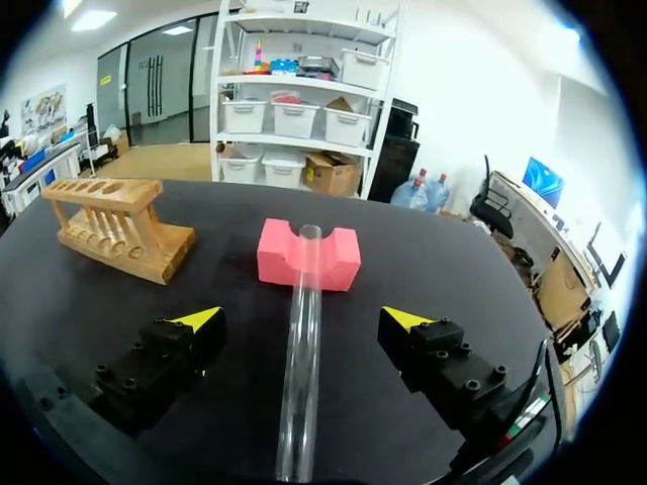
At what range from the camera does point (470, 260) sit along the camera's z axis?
25.3 centimetres

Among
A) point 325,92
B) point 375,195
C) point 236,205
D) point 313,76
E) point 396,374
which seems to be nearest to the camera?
point 396,374

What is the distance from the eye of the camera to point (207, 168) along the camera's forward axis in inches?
84.73

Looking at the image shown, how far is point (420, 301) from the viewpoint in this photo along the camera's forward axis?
0.609 feet

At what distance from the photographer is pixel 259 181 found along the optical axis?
5.175 feet

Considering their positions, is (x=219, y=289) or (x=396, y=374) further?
(x=219, y=289)

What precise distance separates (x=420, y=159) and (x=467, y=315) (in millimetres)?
2003

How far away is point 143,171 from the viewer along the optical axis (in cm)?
199.8

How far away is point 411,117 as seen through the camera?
58.09 inches

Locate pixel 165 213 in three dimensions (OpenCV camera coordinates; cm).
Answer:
(-19.0, -2.9, 23.4)

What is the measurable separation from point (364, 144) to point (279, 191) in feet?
4.229

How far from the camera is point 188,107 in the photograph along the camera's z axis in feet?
8.402

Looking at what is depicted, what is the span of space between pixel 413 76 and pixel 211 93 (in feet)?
5.268

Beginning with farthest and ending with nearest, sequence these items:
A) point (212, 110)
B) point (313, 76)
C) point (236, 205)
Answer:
point (212, 110)
point (313, 76)
point (236, 205)

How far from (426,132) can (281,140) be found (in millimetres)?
1334

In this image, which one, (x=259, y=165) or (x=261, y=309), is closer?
(x=261, y=309)

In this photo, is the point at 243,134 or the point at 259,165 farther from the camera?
the point at 259,165

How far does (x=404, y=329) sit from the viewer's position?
0.078 metres

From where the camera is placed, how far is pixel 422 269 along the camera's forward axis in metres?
0.224

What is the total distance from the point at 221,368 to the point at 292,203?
0.226 metres

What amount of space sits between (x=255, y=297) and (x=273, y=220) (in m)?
0.068

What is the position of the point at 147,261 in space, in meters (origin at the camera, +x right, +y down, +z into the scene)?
(-0.147, 0.023, 0.152)

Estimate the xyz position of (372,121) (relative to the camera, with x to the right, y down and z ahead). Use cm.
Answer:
(51.4, -93.3, 152.1)
